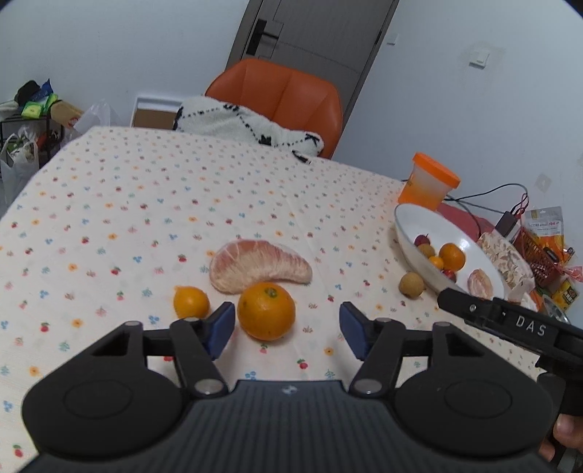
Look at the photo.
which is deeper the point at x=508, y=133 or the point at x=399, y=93 It's the point at x=399, y=93.
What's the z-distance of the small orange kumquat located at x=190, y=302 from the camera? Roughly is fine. Looks like 157 millimetres.
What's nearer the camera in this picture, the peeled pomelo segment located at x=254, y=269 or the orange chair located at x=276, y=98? That would be the peeled pomelo segment.
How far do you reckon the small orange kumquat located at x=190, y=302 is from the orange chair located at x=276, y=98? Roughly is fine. roughly 860 millimetres
